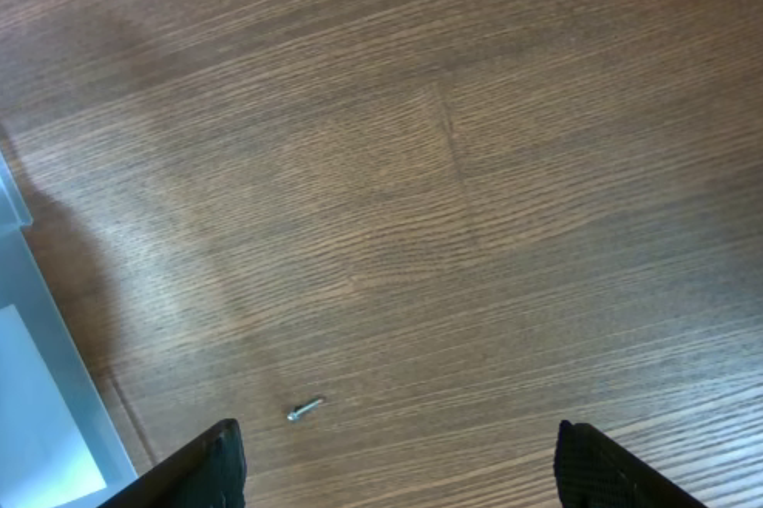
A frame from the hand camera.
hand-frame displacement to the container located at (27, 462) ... 23.5 centimetres left, 16.5 centimetres down, 14.9 centimetres forward
